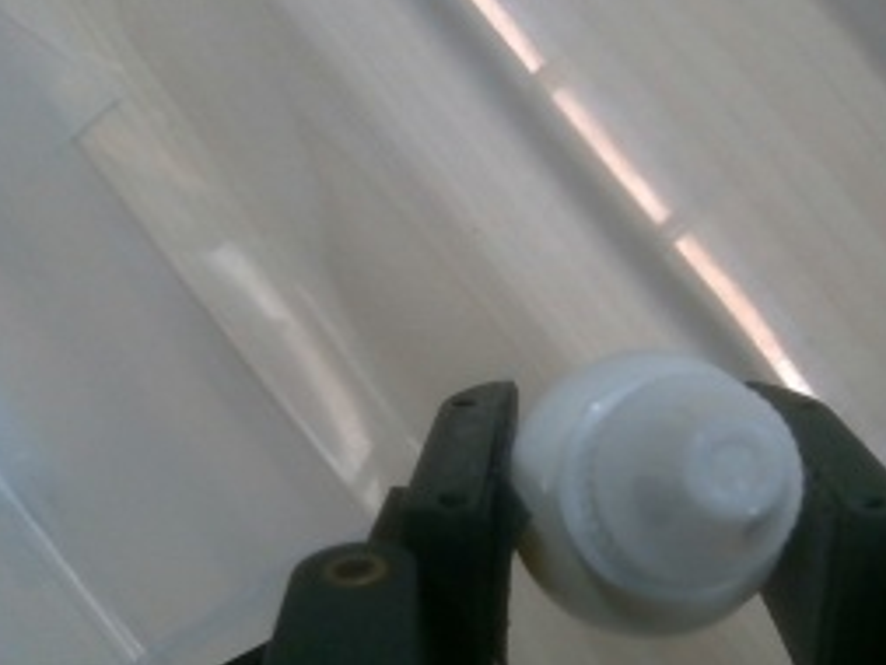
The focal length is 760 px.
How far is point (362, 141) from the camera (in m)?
0.18
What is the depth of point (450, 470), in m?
0.08
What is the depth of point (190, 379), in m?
0.18
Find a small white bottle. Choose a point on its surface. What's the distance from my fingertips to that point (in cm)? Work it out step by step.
Where the fingertips would meet: at (615, 436), depth ≈ 11.2 cm
Small white bottle: at (656, 453), depth ≈ 7.4 cm
Ahead = object depth - fingertip depth = 7.4 - 11.2 = -3.8 cm
Right of the fingertips ≈ 0.1 cm
Down from the fingertips ≈ -0.1 cm
Straight-line distance = √(ahead² + right² + down²) = √((-3.8)² + 0.1² + (-0.1)²) = 3.8 cm
